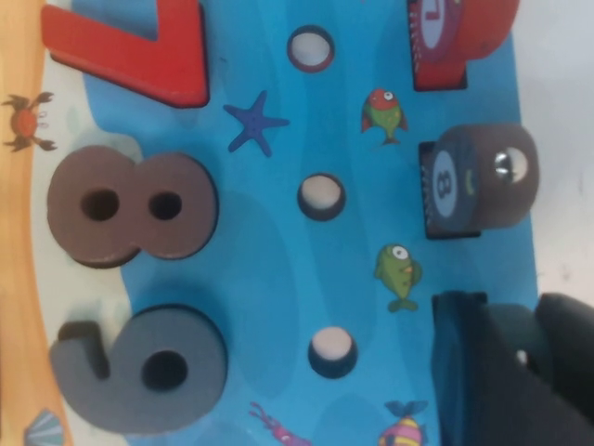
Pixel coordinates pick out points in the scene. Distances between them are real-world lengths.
The Euclidean distance from the spot at pixel 397,78 to the spot at pixel 49,420 measures 4.7 inches.
The Euclidean distance from the spot at pixel 245,59 to the spot at pixel 46,111 measures 2.0 inches.
The Euclidean distance from the spot at pixel 491,178 to the spot at pixel 398,153 measures 1.4 inches.
